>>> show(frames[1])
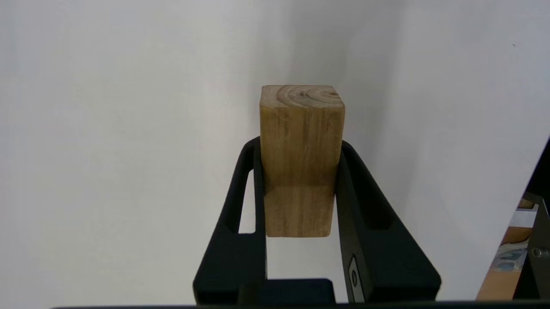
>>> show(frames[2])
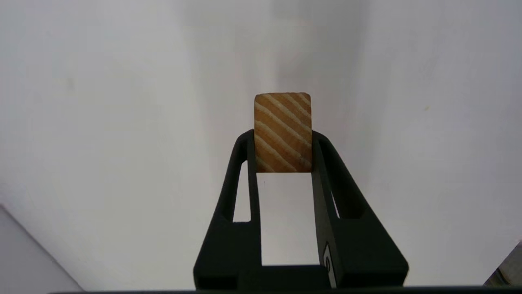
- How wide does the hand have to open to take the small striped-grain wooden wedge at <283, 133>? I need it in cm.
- 2.5 cm
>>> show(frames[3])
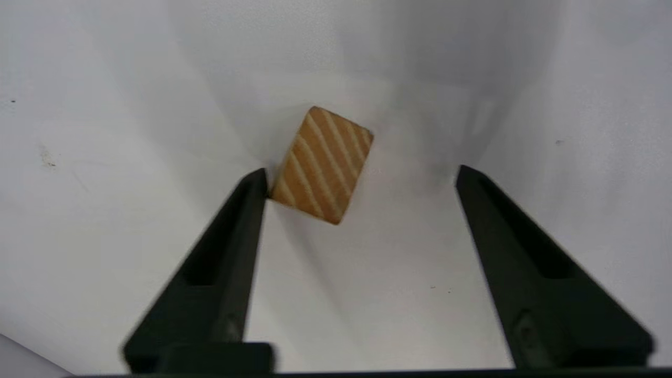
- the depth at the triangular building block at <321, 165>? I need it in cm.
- 12.0 cm
